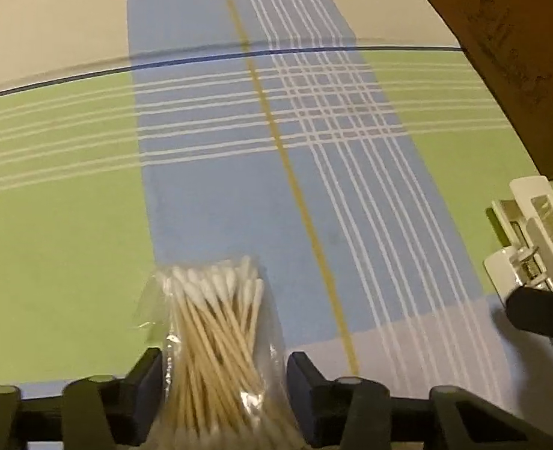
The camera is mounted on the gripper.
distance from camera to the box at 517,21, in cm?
23.3 cm.

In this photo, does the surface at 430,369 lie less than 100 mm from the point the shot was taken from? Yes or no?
No.

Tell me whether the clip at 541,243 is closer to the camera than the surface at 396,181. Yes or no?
Yes.

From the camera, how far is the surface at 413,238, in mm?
208 mm.

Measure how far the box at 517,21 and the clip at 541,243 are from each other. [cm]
14.7 cm.

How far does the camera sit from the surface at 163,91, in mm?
234 mm.

